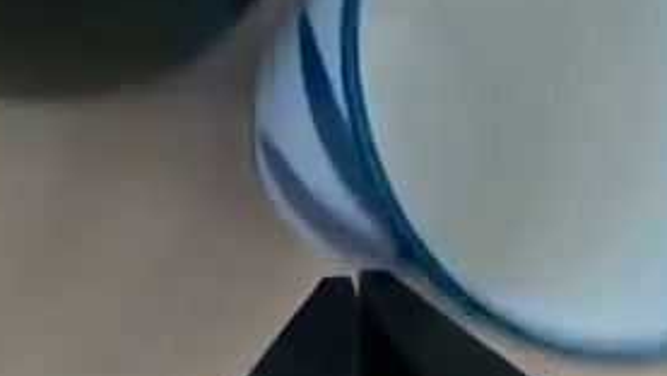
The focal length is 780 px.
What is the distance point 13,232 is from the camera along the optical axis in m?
0.315

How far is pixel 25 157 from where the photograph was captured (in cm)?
31.6

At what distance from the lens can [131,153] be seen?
32.9 cm

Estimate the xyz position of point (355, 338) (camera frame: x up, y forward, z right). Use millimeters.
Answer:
(-16, 82, 2)

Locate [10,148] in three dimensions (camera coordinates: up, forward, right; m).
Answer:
(0.017, 0.314, -0.136)

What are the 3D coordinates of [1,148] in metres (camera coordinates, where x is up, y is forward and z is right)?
(0.017, 0.313, -0.140)

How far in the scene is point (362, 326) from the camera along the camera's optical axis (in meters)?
0.088

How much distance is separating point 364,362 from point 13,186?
0.267m

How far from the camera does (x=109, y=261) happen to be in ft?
1.072

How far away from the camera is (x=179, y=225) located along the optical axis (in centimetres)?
33.6

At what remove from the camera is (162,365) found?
0.332m

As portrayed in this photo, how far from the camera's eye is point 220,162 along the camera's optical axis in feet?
1.120

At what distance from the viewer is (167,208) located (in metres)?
0.334
